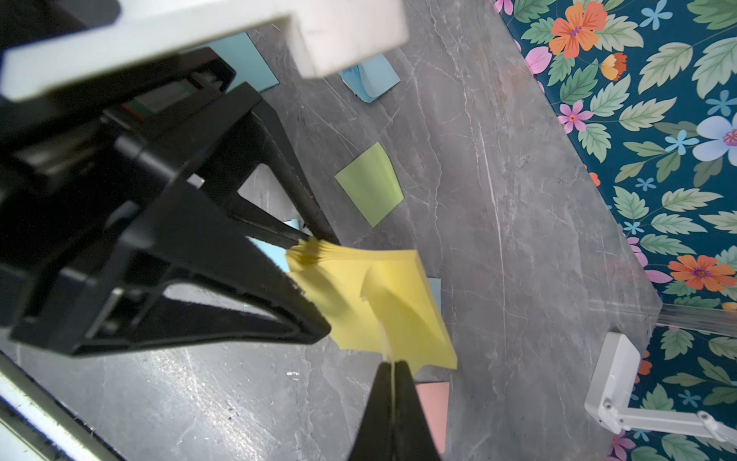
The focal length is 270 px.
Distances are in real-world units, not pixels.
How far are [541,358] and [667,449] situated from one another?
315 mm

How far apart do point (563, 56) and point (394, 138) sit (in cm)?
35.4

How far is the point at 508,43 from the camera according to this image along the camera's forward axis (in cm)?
45.9

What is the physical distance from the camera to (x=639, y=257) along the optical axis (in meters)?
0.532

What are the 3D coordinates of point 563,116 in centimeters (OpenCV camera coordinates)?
(37.7, -20.5, 48.9)

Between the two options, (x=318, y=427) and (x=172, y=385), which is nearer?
(x=172, y=385)

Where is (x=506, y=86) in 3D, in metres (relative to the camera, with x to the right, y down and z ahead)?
(0.240, -0.232, 0.445)

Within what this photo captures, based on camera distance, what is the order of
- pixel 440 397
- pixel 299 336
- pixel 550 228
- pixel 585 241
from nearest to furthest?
pixel 299 336
pixel 440 397
pixel 550 228
pixel 585 241

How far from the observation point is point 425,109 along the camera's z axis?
14.87 inches

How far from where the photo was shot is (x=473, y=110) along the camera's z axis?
0.411 meters

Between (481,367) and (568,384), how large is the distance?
0.187 meters

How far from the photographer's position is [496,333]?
381 mm

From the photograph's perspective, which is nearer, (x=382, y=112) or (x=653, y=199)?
(x=382, y=112)

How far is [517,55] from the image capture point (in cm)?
46.5

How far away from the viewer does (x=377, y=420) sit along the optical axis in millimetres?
69

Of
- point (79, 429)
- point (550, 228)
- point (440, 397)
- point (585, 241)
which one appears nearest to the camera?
point (79, 429)

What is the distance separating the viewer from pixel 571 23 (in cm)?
40.7

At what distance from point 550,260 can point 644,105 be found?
0.276 meters

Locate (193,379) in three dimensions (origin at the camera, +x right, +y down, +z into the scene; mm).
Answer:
(-159, 127, 258)

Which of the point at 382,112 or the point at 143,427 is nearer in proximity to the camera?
the point at 143,427

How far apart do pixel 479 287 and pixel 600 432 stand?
34.4 centimetres

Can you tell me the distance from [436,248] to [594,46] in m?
0.407

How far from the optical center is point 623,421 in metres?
0.408
